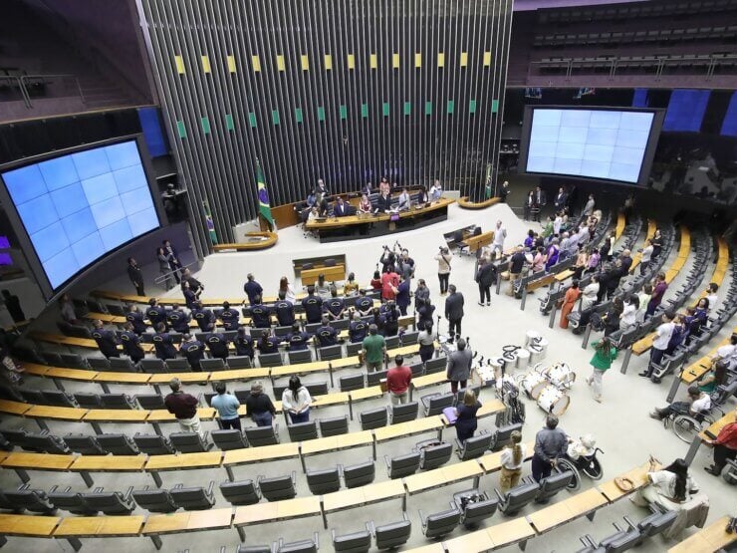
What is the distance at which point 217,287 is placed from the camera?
13.2 meters

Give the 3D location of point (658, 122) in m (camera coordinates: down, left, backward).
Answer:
(-4.78, -9.01, -12.96)

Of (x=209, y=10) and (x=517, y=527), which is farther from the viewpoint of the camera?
(x=209, y=10)

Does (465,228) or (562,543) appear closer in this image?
(562,543)

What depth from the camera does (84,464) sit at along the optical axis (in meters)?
6.09

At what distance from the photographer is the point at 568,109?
1483 cm

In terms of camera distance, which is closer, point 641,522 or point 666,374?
point 641,522

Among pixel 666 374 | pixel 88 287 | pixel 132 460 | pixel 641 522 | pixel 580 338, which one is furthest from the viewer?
pixel 88 287

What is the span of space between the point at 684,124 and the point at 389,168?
1019 cm

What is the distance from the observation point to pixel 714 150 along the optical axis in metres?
12.8

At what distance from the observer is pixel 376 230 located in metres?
14.8

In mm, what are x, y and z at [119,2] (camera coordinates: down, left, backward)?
(-7360, 6674, -12063)

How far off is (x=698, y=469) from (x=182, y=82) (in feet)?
50.3

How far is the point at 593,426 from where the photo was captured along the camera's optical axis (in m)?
6.78

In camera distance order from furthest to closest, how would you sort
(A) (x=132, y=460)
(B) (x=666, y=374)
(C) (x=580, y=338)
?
(C) (x=580, y=338) → (B) (x=666, y=374) → (A) (x=132, y=460)

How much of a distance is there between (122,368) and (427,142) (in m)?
13.6

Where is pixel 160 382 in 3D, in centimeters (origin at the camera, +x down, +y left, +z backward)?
(185, 363, -784)

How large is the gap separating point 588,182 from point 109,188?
15.9 meters

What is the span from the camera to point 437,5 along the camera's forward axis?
1557 centimetres

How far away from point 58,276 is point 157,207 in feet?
11.8

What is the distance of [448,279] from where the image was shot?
12.0m

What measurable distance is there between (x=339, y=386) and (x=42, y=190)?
645cm

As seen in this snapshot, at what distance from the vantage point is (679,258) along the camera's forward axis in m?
11.7
